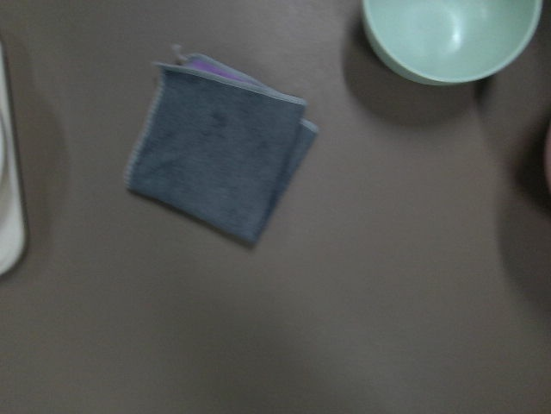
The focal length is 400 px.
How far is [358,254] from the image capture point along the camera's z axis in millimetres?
342

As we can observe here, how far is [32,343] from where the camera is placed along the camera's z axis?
13.21 inches

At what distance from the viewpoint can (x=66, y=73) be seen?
34.5cm

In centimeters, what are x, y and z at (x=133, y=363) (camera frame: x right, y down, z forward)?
(-12.1, 13.3, 33.7)

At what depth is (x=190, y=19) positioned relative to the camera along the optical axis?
34.9 cm

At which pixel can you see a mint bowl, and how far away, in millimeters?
(448, 35), 332 millimeters

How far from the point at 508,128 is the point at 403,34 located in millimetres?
123

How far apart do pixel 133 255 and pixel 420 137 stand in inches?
10.52

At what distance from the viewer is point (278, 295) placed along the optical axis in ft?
1.11

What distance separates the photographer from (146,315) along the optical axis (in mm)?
338

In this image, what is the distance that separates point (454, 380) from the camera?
0.34 meters

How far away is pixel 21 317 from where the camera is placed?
1.103ft

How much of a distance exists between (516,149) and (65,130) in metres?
0.39

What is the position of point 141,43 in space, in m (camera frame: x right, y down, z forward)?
(-0.118, -0.141, 0.347)

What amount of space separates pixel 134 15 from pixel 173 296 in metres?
0.25
